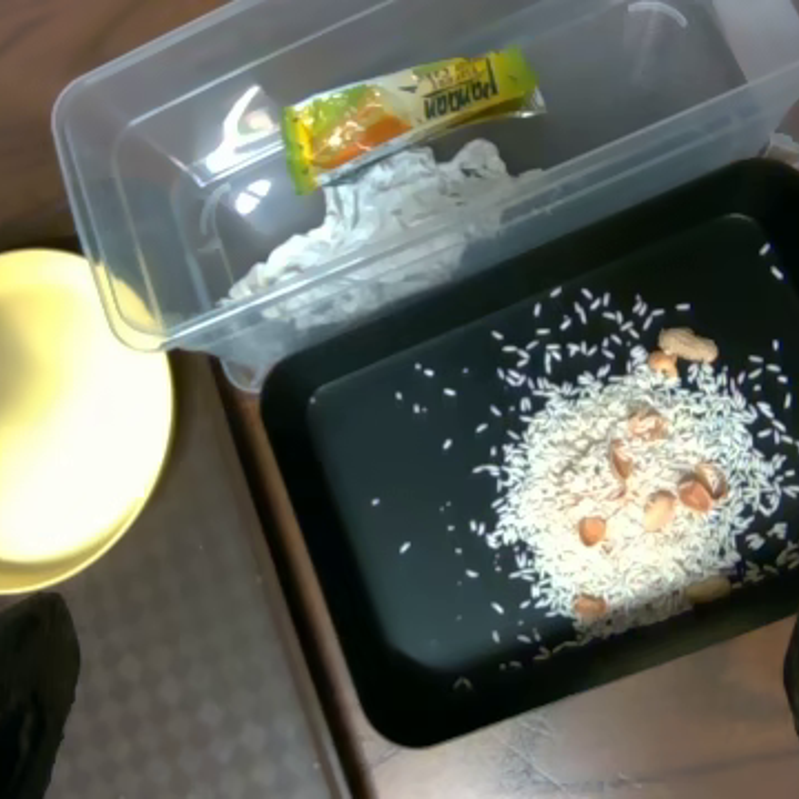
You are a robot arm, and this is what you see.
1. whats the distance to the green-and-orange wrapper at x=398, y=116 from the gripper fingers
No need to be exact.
Approx. 32 centimeters
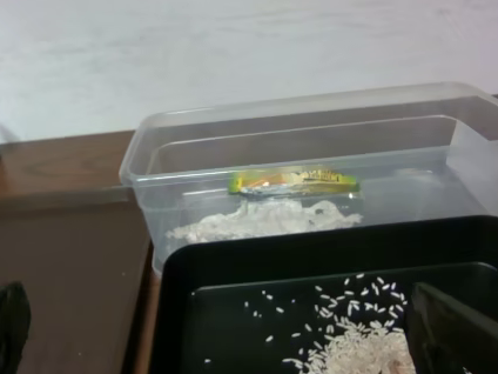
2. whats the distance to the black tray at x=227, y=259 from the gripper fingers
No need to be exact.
Approx. 22 centimeters
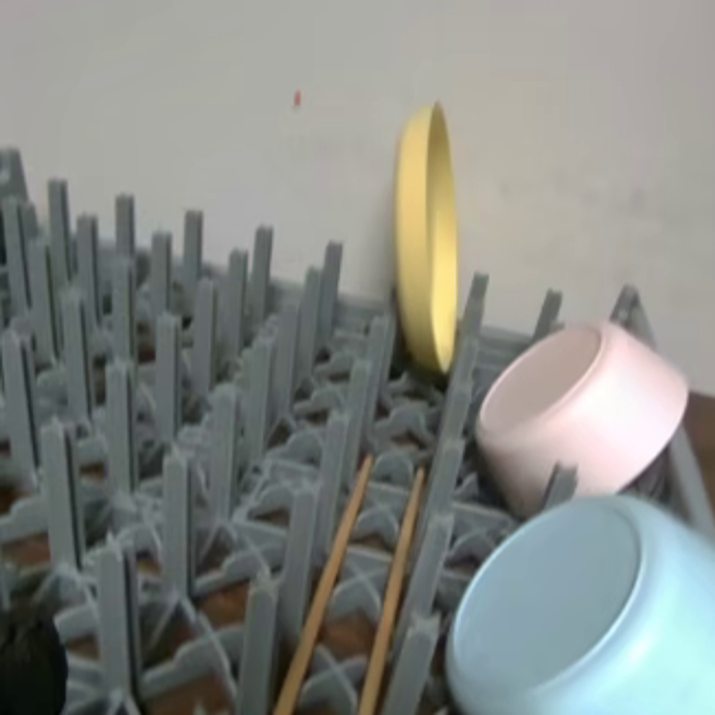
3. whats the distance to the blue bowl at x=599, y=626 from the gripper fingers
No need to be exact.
Approx. 15 centimeters
